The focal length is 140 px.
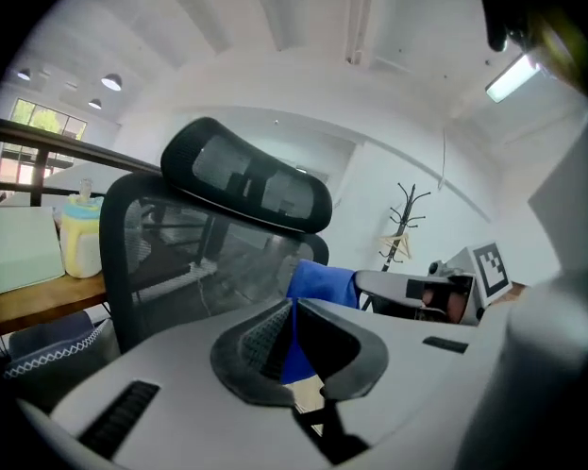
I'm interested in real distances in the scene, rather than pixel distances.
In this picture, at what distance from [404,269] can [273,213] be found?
153.5cm

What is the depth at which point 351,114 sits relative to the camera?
1255 millimetres

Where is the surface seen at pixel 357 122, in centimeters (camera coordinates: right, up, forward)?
(70.7, 125.1, 125.4)

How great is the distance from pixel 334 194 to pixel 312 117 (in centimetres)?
204.6

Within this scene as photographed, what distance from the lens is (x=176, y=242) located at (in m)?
0.21

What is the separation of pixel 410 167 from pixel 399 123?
57.4cm

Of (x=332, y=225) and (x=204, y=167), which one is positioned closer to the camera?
(x=204, y=167)

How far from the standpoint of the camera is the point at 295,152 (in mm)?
3223

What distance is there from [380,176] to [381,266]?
3.081ft

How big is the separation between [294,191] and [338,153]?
350.1 centimetres

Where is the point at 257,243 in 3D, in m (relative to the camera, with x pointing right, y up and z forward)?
(-0.083, -0.020, 0.315)

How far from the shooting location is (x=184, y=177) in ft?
0.61

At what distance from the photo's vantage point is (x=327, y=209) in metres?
0.34

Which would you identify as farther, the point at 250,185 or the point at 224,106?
the point at 224,106

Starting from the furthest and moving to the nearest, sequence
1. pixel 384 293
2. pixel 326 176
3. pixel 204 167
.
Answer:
pixel 326 176 > pixel 204 167 > pixel 384 293

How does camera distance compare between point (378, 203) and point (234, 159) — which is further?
point (378, 203)

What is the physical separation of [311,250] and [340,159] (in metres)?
3.45

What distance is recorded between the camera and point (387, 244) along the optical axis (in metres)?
1.20

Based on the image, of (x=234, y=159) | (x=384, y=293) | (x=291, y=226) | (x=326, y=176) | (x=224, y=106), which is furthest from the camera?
(x=326, y=176)

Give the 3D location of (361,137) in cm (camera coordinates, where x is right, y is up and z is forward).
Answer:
(74.9, 108.5, 131.1)

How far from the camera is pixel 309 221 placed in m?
0.35

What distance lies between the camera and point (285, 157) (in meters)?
3.27

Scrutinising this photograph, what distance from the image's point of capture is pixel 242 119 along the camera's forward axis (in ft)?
9.94
